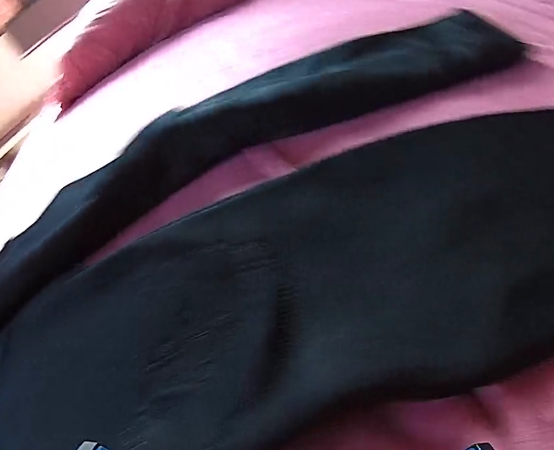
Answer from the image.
- Tell me the distance from the camera to point (229, 35).
A. 1.452m B. 0.725m C. 2.910m
- B
- Tell me the distance from the camera to point (400, 305).
A. 0.351m B. 0.097m C. 0.051m D. 0.185m
- D
- Tell me the distance from the camera to point (351, 87).
A. 0.079m B. 0.127m C. 0.324m D. 0.203m
- C
- Tell me the distance from the camera to point (487, 330).
A. 0.047m B. 0.159m C. 0.087m
- B
- Tell me the distance from the camera to point (355, 361).
A. 0.173m B. 0.372m
- A
- Tell me the distance from the camera to point (192, 207).
A. 0.457m B. 0.646m C. 0.229m D. 0.324m
- D
- How far away does point (167, 141) sit from the point where this was shot?
A. 1.059m B. 0.331m C. 0.488m D. 0.719m
- B
